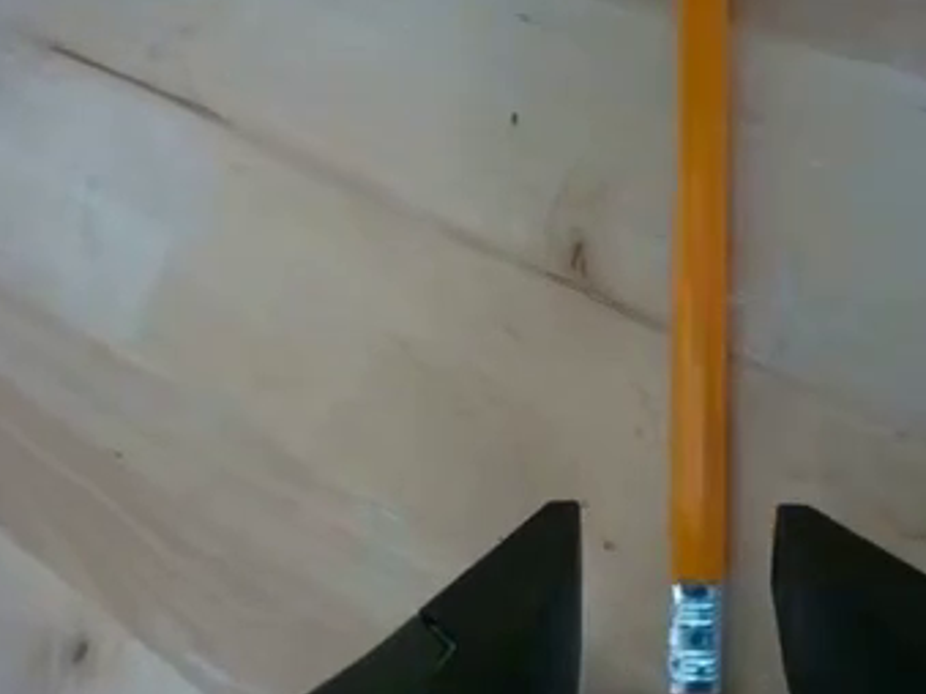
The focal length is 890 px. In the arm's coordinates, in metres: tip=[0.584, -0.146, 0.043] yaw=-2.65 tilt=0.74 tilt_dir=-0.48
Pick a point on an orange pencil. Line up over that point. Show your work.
Orange pencil: at (703, 39)
Where the gripper would land: (706, 544)
Error right in the picture ≈ 0.003 m
Error up in the picture ≈ 0.075 m
Picture right, in the arm's axes = (cos(yaw), sin(yaw)) = (cos(-2.65), sin(-2.65)) = (-0.882, -0.472)
Picture up, in the arm's axes = (-sin(yaw), cos(yaw)) = (0.472, -0.882)
Move = error right * picture right + error up * picture up = 0.003 * (-0.882, -0.472) + 0.075 * (0.472, -0.882) = (0.033, -0.068) m
Target = tip + move = (0.584, -0.146) + (0.033, -0.068) = (0.617, -0.214) m
Length of the move = sqrt(0.033^2 + (-0.068)^2) = 0.076 m
Already lined up (within 0.02 m)? 0.076 >= 0.02, so no
